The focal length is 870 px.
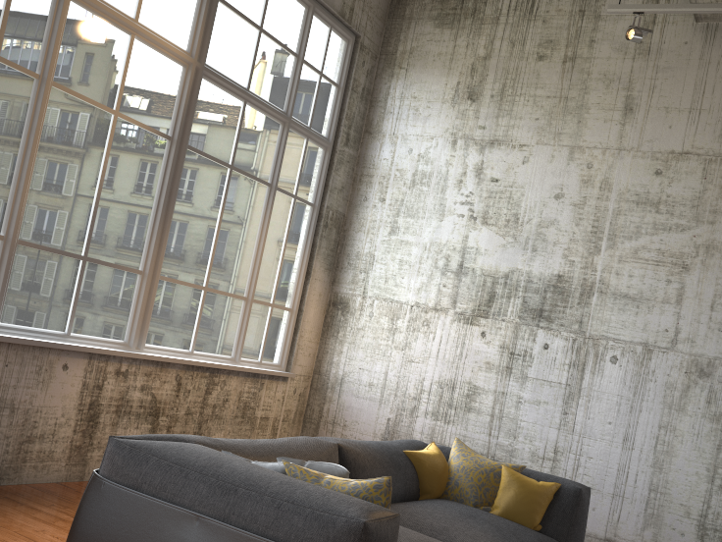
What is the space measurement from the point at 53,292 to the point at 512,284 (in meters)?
4.04

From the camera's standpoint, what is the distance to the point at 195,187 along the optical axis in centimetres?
697

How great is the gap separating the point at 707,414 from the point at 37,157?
17.7 ft

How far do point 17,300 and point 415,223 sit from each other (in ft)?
13.3

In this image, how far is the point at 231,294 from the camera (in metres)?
7.53

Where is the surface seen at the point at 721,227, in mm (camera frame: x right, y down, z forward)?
(2964, -356, 7203)

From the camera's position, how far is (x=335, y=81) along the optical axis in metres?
8.53

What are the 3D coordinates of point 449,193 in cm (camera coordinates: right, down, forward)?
(85, -73, 840)

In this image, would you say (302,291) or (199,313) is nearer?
(199,313)

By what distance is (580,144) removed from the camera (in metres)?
7.88

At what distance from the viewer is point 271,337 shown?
8.17m

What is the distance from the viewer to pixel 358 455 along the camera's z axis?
459 cm

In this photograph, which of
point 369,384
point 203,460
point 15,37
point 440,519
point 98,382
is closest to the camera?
point 203,460

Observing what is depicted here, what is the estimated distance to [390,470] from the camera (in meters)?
4.78

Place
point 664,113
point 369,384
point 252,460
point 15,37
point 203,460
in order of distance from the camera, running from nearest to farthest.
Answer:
point 203,460 → point 252,460 → point 15,37 → point 664,113 → point 369,384

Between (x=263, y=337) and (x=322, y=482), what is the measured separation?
487 centimetres

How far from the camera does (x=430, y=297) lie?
8.31 m

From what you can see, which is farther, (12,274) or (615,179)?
(615,179)

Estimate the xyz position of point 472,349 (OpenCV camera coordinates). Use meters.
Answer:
(1.03, 0.72, 8.02)

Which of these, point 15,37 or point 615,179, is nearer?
point 15,37

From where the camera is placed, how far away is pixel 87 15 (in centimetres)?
582

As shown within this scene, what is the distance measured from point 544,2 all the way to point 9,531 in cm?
647

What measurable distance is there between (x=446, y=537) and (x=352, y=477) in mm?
599
